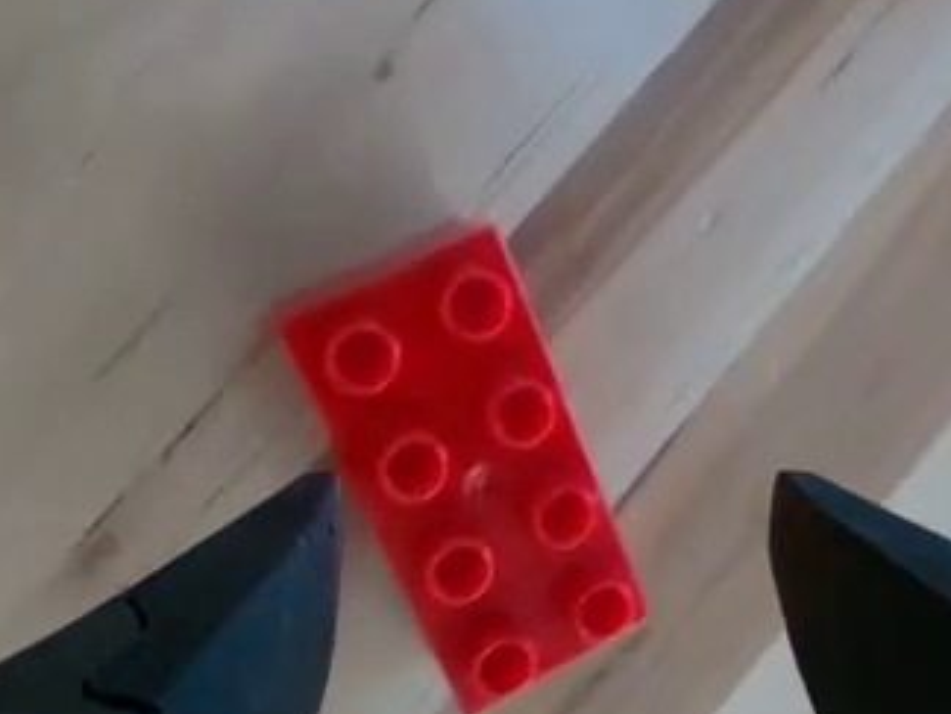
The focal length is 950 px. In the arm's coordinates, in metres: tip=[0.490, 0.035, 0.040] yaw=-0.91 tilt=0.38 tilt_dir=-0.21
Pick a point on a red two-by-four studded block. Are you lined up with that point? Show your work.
Red two-by-four studded block: at (465, 471)
Going straight down, the gripper lands at: (502, 465)
Error right in the picture ≈ -0.006 m
Error up in the picture ≈ -0.001 m
Picture right, in the arm's axes = (cos(yaw), sin(yaw)) = (cos(-0.91), sin(-0.91)) = (0.614, -0.790)
Picture up, in the arm's axes = (-sin(yaw), cos(yaw)) = (0.790, 0.614)
Move = error right × picture right + error up × picture up = -0.006 × (0.614, -0.790) + (-0.001) × (0.790, 0.614) = (-0.004, 0.004) m
New position = tip + move = (0.490, 0.035) + (-0.004, 0.004) = (0.486, 0.039) m
Length of the move = √((-0.004)² + 0.004²) = 0.006 m
Lined up (within 0.02 m)? 0.006 < 0.02, so yes
